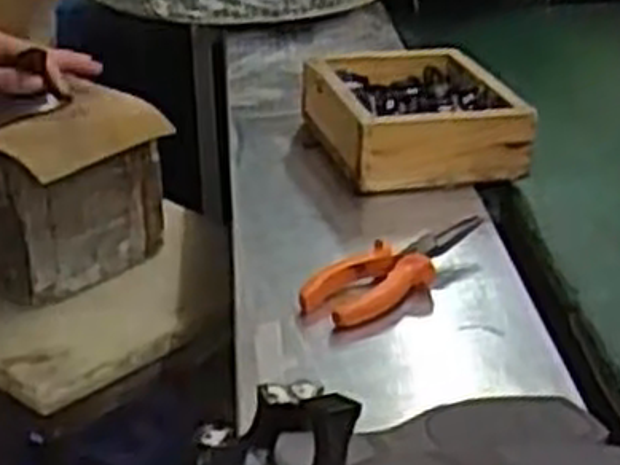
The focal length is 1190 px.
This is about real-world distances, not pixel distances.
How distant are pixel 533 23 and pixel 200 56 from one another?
51.7cm

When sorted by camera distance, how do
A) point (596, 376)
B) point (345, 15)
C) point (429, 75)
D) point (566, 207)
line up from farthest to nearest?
1. point (345, 15)
2. point (429, 75)
3. point (566, 207)
4. point (596, 376)

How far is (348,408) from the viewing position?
500mm

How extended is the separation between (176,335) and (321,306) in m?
0.245

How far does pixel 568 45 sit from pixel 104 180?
661 millimetres

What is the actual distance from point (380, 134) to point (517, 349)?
241 mm

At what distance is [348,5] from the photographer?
1301 mm

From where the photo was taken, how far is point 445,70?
1044mm

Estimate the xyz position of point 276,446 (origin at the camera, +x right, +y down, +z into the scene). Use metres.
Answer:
(-0.015, 0.100, 0.562)

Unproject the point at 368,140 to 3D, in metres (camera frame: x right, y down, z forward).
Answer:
(0.045, -0.069, 0.899)

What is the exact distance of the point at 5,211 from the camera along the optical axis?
100.0cm

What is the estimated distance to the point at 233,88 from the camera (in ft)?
4.454

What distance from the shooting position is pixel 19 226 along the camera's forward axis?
998 mm

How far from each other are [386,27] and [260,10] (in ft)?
0.530

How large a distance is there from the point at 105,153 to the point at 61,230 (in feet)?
0.264

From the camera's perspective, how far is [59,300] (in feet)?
3.391

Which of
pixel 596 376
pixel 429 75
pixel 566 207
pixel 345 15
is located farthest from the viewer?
pixel 345 15

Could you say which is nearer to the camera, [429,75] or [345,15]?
[429,75]

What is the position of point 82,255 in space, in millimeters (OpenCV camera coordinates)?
(-192, 19, 1020)

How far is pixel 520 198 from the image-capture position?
939 millimetres

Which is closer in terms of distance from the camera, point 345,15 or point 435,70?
point 435,70

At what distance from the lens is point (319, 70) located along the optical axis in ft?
3.213

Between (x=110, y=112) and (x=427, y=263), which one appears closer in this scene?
(x=427, y=263)
